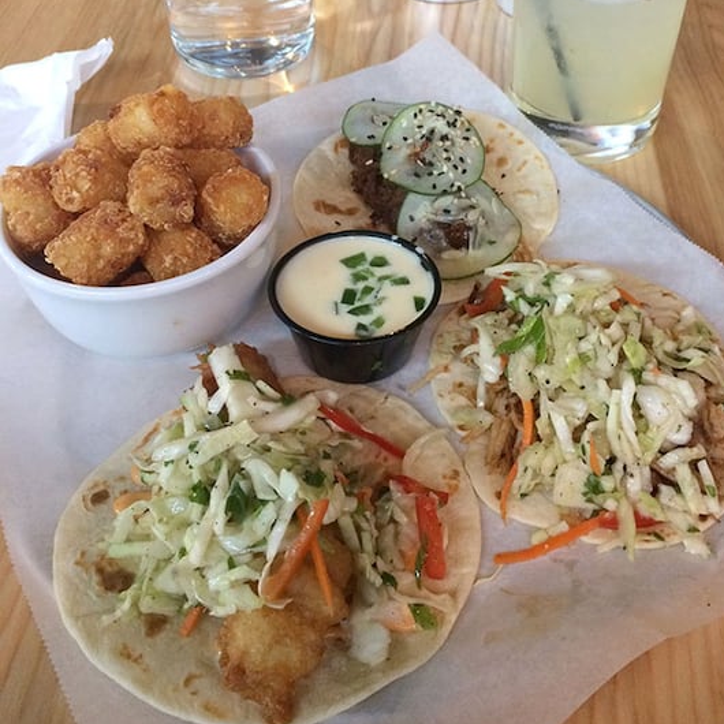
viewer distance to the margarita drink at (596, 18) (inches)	22.2
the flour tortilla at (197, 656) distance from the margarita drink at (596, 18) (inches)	11.4
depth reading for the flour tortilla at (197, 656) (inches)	17.6
